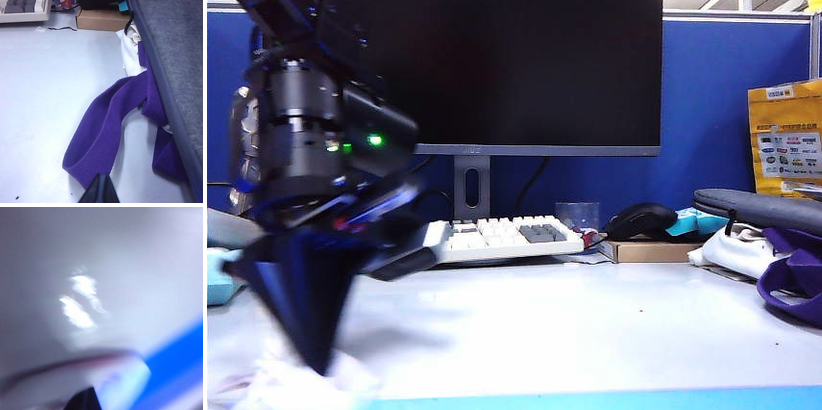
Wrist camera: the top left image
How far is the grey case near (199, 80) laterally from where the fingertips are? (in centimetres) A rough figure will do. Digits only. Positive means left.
-9

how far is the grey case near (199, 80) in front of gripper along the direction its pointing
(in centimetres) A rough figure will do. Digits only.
13

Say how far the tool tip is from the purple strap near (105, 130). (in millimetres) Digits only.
116

